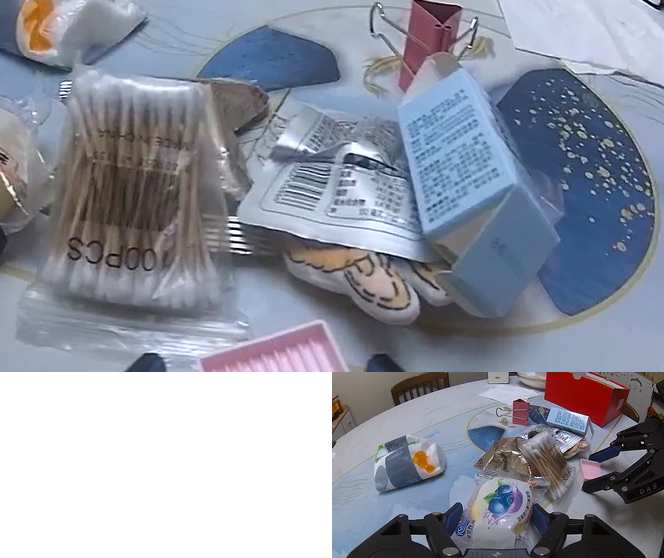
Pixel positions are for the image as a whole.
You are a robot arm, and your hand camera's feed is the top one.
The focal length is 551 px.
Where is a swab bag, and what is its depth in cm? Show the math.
Location: (133, 193)
Edge pixels: (127, 355), (162, 79)
Size in pixels = √((162 - 127)² + (355 - 79)²) = 278 px
Real size ≈ 9.0 cm
Distance from the camera = focal length × real size / size in pixels = 551 × 9.0 / 278 = 17.8 cm
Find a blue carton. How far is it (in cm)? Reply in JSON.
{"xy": [472, 179], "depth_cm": 14.8}
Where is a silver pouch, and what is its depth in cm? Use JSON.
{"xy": [332, 193], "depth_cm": 18.3}
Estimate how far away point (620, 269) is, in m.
0.198
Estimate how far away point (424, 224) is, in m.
0.152
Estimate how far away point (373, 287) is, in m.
0.158
